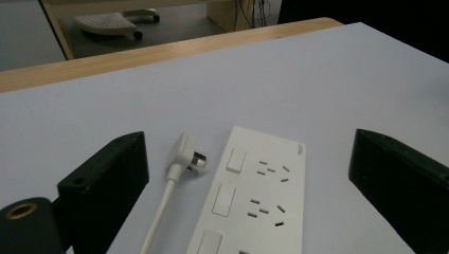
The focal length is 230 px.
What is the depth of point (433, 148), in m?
0.304
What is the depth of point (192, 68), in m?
0.384
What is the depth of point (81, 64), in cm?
39.8
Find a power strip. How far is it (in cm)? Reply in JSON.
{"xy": [250, 221], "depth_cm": 18.9}
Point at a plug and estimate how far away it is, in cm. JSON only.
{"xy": [187, 160], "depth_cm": 22.0}
